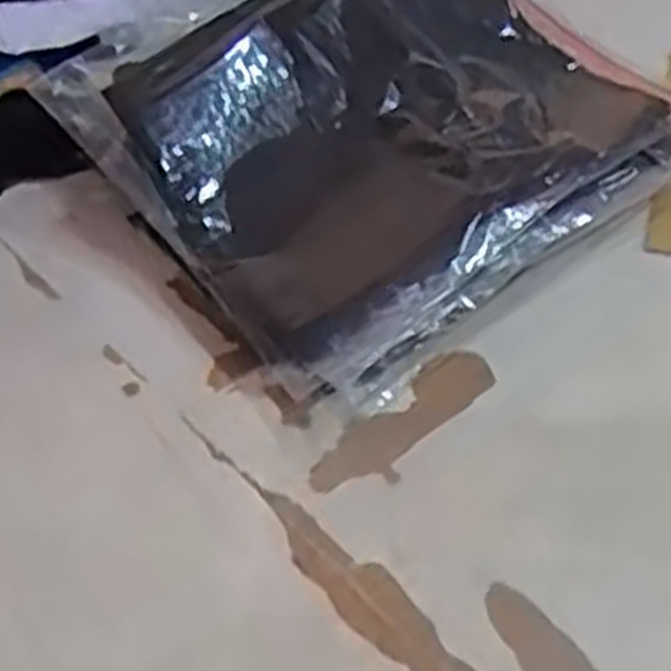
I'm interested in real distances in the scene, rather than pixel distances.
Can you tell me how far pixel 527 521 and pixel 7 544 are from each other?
0.261 m

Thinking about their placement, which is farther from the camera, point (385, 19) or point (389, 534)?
point (385, 19)

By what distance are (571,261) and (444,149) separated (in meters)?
0.114

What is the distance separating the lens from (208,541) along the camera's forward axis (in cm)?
56.0

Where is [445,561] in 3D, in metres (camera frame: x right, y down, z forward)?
(0.054, 0.110, 0.538)

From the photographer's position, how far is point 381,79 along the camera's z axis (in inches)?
27.17

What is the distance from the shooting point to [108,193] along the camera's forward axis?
752 mm

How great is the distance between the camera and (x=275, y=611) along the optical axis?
1.730 ft

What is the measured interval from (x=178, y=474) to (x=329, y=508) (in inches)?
3.35

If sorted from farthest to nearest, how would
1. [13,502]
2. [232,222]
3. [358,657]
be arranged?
[232,222] → [13,502] → [358,657]

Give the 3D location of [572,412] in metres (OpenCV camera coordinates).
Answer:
(0.130, 0.042, 0.595)

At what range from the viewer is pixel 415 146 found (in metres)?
0.648

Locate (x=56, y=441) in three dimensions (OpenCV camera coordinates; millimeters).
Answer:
(-152, 57, 610)

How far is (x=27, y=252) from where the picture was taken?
0.728m

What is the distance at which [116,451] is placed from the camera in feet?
1.979

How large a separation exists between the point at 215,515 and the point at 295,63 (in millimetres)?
292

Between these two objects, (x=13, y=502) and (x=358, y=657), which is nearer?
(x=358, y=657)

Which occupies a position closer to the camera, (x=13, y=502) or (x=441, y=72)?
(x=13, y=502)

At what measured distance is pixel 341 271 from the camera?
0.616 m

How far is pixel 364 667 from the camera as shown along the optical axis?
19.86 inches

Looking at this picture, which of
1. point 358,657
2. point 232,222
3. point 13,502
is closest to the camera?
point 358,657

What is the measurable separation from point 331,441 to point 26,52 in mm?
343

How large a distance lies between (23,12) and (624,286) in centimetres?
42.9
